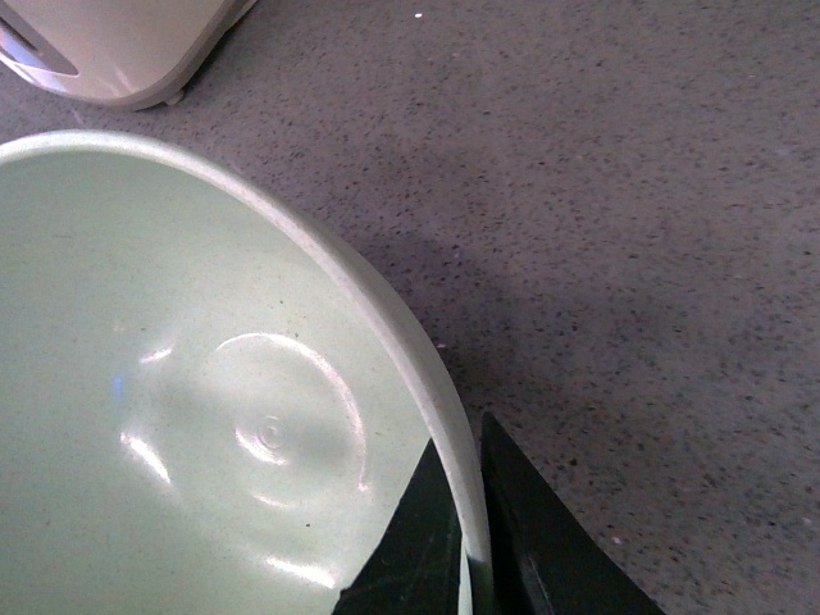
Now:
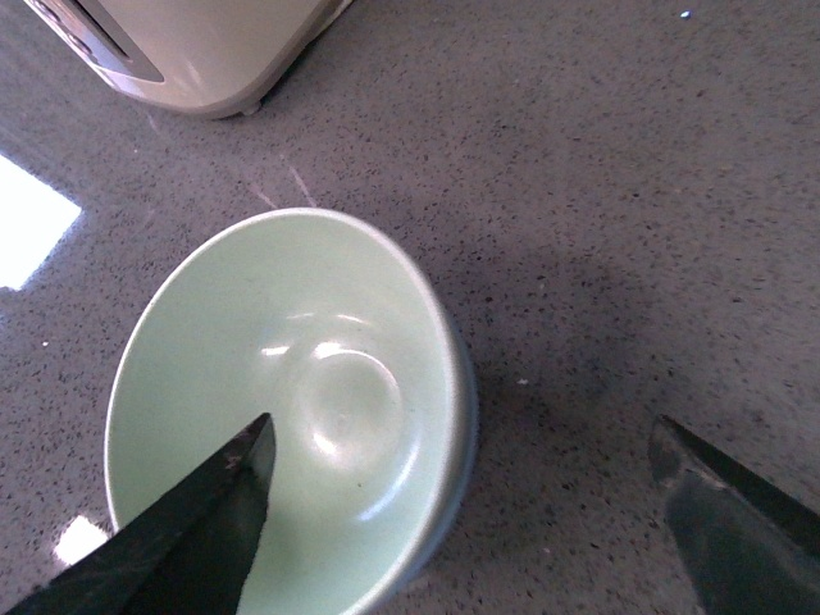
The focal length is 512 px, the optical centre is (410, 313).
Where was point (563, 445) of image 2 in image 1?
[478, 402]
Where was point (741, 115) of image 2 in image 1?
[635, 83]
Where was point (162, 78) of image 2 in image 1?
[75, 71]
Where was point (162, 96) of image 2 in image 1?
[81, 90]
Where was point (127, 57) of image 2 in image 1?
[37, 50]
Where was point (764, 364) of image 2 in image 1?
[657, 313]
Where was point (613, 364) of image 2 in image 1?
[522, 323]
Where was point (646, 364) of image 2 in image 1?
[552, 321]
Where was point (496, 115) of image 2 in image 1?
[411, 93]
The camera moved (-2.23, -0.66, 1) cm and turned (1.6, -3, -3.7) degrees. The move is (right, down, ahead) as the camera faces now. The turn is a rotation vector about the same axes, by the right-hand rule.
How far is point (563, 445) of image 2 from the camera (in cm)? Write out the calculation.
Same point in image 1: (478, 402)
Lens distortion: small
Corrected for the turn = (478, 402) rotated by (-1.6, 3, 3.7) degrees = (499, 423)
Shift in x = 499 - 563 = -64 px
Pixels from centre = 499 - 410 = 89 px
Depth = (focal length × move right - pixels from centre × move ahead) / shift = (512 × (-2.23) - 89 × 1) / (-64) = (-1141.76 - 89) / (-64) = -1230.76 / (-64) = 19.2 cm
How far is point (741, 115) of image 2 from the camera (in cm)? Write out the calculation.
Same point in image 1: (635, 83)
Lens distortion: small
Corrected for the turn = (635, 83) rotated by (-1.6, 3, 3.7) degrees = (679, 110)
Shift in x = 679 - 741 = -62 px
Pixels from centre = 679 - 410 = 269 px
Depth = (focal length × move right - pixels from centre × move ahead) / shift = (512 × (-2.23) - 269 × 1) / (-62) = (-1141.76 - 269) / (-62) = -1410.76 / (-62) = 22.8 cm
